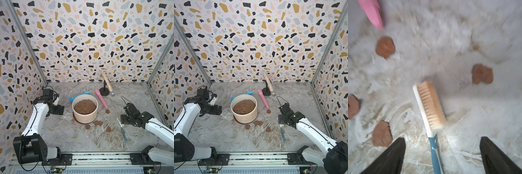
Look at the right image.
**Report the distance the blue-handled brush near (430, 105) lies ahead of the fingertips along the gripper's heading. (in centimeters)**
7.2

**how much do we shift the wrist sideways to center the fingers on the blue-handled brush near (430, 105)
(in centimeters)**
2.2 to the left

